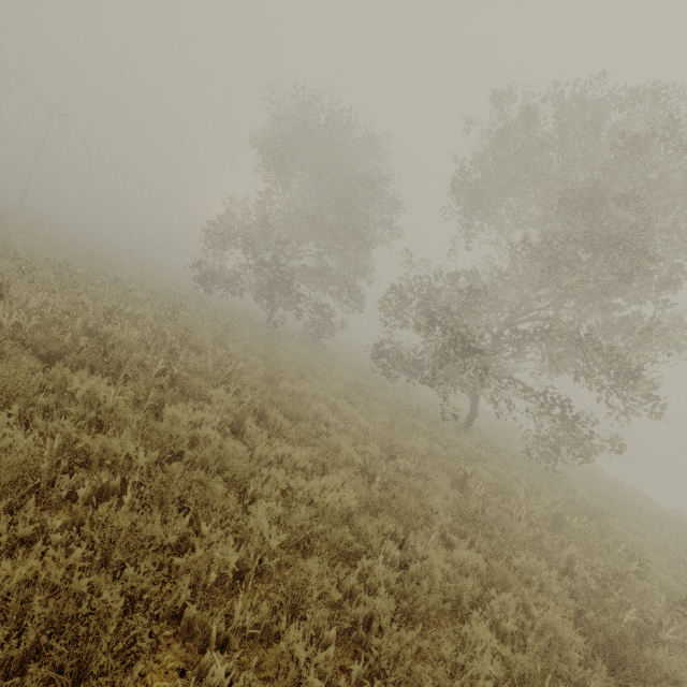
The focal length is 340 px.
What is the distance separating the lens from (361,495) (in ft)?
18.5

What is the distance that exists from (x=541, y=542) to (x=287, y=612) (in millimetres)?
5200

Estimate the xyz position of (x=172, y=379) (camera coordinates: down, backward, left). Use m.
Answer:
(0.67, -6.42, 3.20)

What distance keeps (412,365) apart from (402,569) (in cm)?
1227

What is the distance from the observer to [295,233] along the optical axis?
966 inches

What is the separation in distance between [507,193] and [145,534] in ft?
54.2

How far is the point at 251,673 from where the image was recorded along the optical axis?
252 cm

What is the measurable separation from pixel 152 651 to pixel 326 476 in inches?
136

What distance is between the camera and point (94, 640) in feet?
7.14

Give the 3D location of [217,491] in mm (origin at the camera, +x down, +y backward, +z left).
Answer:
(1623, -3777, 1387)

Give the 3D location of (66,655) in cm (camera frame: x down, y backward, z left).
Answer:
(183, -202, 163)

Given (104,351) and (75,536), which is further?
(104,351)

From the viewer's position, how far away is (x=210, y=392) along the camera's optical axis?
22.4 feet

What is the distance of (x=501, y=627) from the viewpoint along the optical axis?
4.02 m

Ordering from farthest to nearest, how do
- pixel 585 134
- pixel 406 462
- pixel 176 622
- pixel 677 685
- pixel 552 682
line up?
pixel 585 134
pixel 406 462
pixel 677 685
pixel 552 682
pixel 176 622

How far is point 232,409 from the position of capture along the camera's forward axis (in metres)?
7.21

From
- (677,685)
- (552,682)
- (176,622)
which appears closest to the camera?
(176,622)

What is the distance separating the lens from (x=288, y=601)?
3.16 meters

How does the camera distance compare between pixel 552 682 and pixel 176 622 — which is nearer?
pixel 176 622

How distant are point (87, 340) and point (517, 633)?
829cm

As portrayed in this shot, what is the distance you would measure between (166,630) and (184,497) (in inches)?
64.6

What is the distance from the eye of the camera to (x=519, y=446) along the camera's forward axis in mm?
16953

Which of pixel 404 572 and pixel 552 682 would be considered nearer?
pixel 552 682
